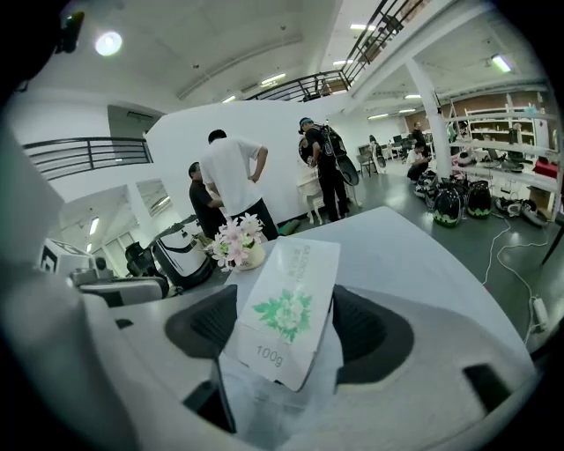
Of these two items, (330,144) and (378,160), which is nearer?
(330,144)

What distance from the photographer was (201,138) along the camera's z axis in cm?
224.5

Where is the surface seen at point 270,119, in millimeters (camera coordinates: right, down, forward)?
(-249, -1954, 2181)

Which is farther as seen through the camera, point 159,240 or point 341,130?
point 341,130

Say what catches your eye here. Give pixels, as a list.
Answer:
- white packet (296, 282)

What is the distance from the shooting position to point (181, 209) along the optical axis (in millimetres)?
2782

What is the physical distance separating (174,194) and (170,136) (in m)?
1.375

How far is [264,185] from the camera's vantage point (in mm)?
2586

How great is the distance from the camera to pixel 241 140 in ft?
3.730

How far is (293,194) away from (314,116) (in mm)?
1626

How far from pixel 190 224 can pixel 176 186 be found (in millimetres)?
1134

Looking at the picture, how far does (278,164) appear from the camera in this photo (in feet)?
8.076

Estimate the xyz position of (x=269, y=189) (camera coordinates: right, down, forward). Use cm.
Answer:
(-27.8, -62.7, 261.9)

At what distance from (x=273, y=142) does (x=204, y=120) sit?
5.125 feet

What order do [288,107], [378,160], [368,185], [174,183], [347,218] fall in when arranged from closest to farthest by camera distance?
[347,218], [288,107], [174,183], [368,185], [378,160]

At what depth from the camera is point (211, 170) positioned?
44.54 inches

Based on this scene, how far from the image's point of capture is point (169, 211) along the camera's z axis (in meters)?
4.925

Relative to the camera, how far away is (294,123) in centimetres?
221.9
